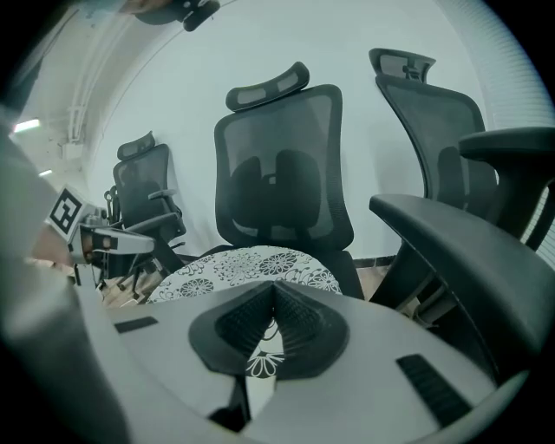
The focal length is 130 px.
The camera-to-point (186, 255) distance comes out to 110.9cm.
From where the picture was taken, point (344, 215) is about 32.7cm away.
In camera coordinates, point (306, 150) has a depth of 35.0cm.
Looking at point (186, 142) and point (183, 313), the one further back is point (186, 142).
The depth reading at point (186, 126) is 62.8cm.
